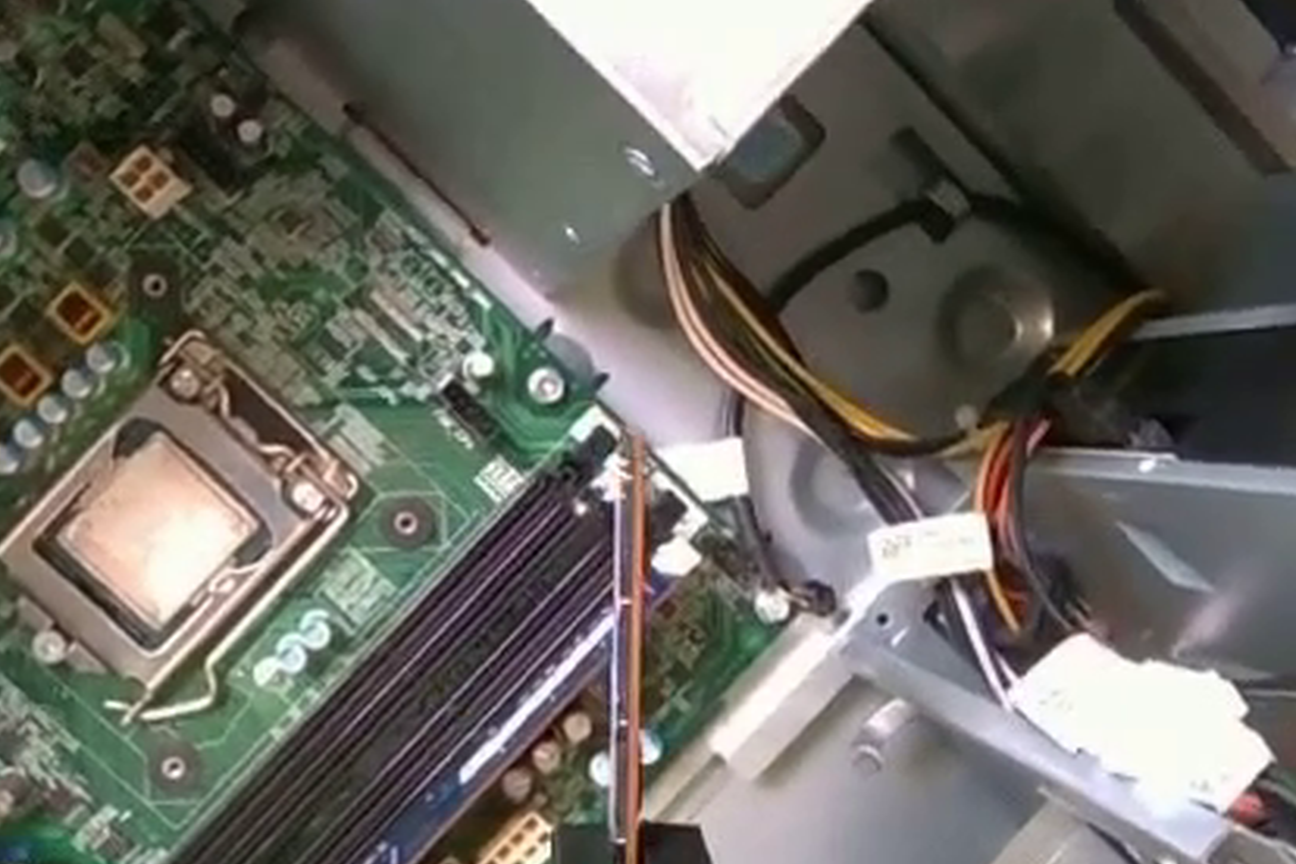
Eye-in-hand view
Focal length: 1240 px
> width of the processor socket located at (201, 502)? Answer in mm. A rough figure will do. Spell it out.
Sixty-six millimetres
